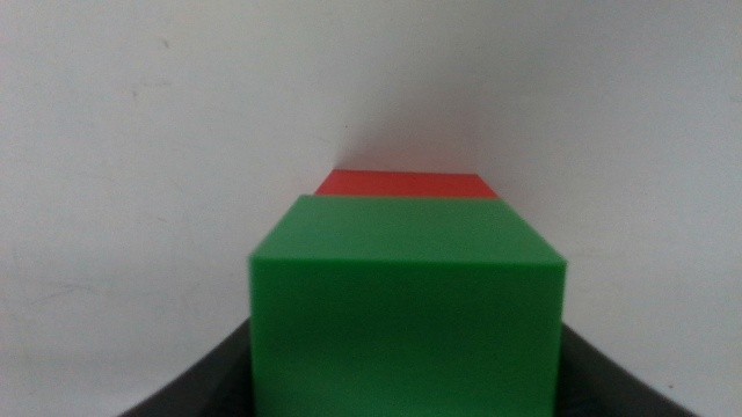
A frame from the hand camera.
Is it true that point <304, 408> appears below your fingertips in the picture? yes
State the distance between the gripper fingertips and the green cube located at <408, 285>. 39 millimetres
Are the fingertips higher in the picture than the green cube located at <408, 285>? no
